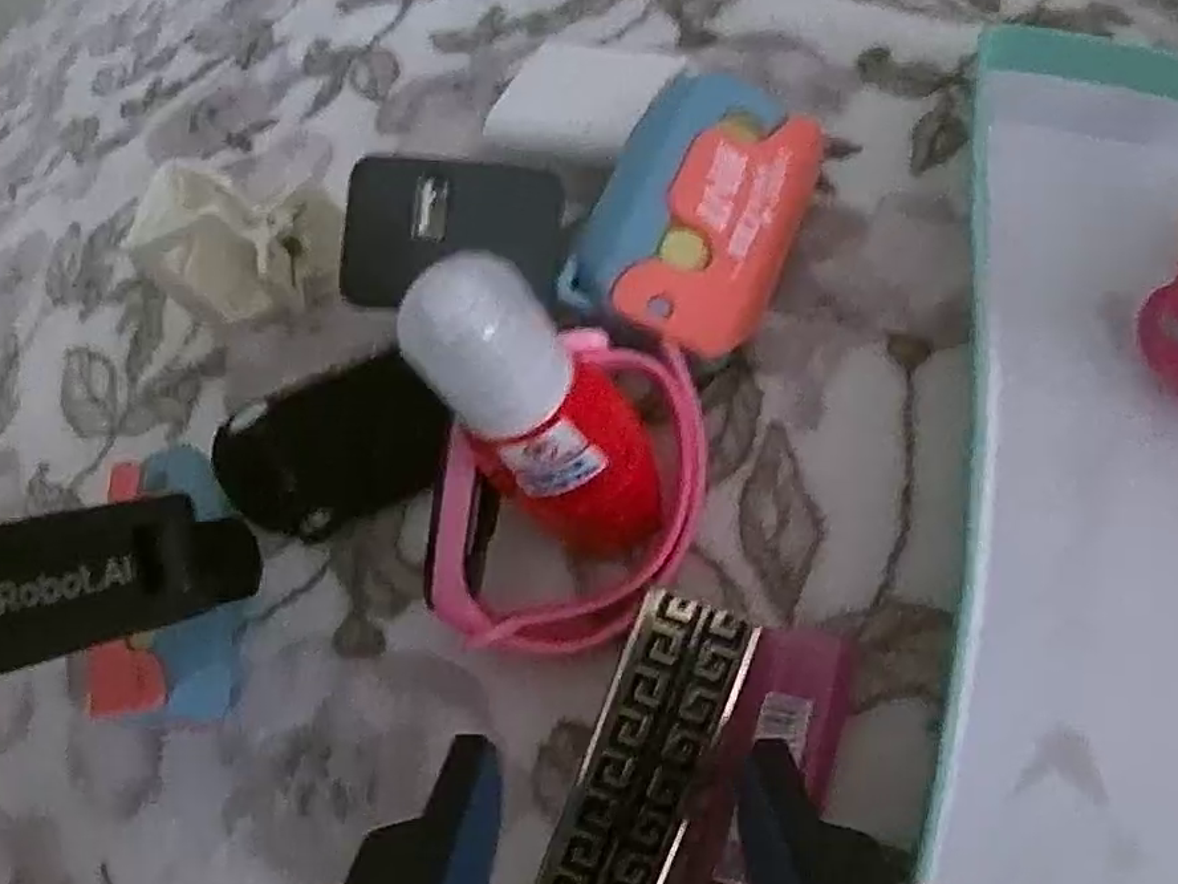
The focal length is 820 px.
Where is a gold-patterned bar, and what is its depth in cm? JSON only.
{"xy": [687, 653], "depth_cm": 13.4}
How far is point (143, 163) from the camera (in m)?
0.289
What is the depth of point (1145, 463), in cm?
13.9
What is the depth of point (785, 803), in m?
0.101
